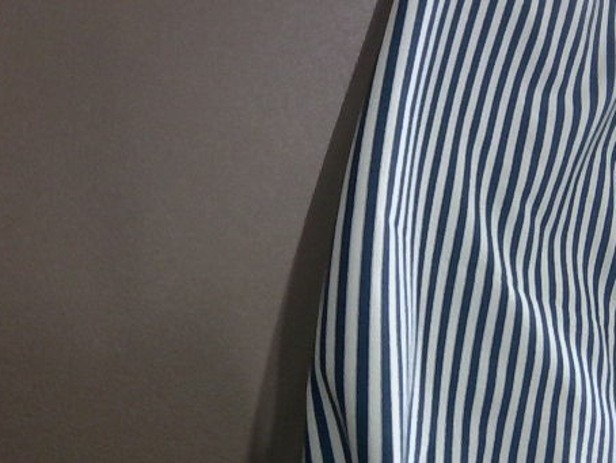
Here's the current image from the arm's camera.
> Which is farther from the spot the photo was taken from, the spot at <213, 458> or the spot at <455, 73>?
The spot at <455, 73>
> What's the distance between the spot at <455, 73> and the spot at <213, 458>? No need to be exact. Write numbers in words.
One hundred forty millimetres
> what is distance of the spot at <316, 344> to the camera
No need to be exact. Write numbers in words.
One hundred seventy millimetres
